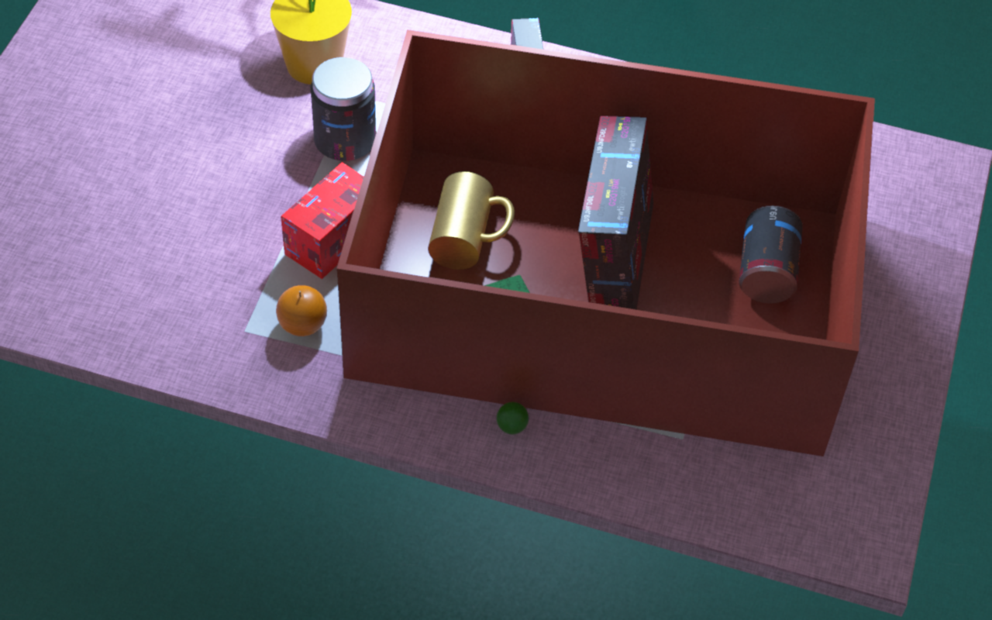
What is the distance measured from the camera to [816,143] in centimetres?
231.8

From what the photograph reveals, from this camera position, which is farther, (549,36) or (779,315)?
(549,36)

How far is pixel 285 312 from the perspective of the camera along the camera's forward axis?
2.23 metres

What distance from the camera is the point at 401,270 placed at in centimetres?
233.4

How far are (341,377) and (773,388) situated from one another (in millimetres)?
536

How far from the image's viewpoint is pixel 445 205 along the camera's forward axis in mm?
2325

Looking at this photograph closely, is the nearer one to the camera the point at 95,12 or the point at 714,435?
the point at 714,435

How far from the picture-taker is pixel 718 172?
239.3 cm

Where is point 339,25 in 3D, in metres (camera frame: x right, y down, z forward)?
(-0.216, -0.393, 2.464)

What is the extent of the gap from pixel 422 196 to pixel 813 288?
534 mm

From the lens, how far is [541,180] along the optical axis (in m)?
2.44

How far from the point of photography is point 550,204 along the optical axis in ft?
7.91

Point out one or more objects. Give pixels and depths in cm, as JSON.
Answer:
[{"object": "ball", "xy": [512, 418], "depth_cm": 215.9}, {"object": "mug", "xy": [465, 221], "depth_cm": 230.2}]

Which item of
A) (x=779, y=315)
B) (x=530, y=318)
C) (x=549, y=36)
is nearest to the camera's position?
(x=530, y=318)

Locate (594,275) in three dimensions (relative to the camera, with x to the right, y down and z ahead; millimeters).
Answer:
(123, -43, 2234)

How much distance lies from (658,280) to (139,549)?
3.943 ft

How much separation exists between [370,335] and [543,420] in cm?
24.1

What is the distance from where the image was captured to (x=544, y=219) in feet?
7.85
